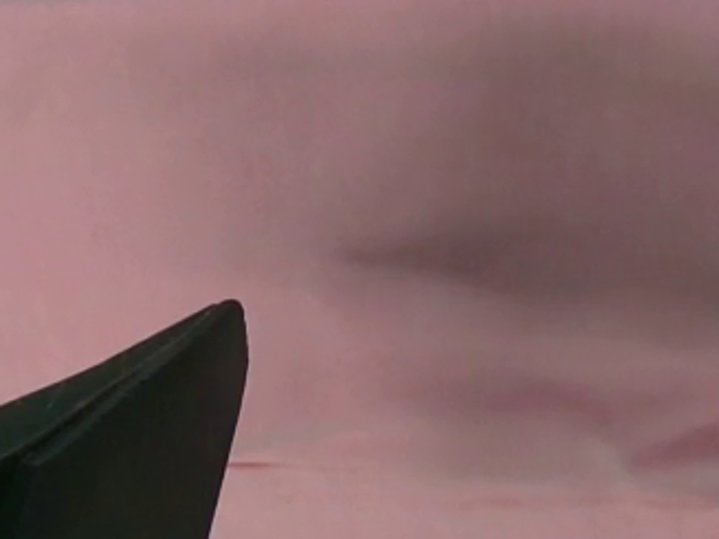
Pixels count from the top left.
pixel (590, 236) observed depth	15.5cm
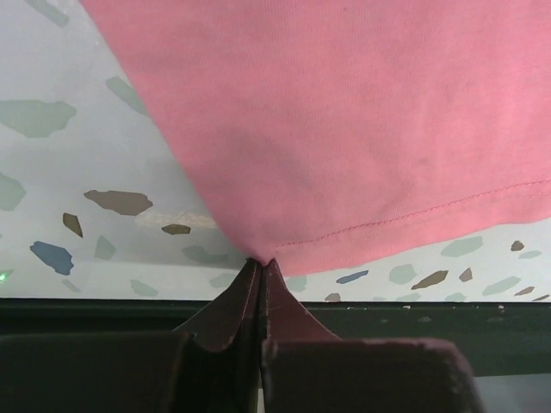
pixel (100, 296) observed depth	15.3cm
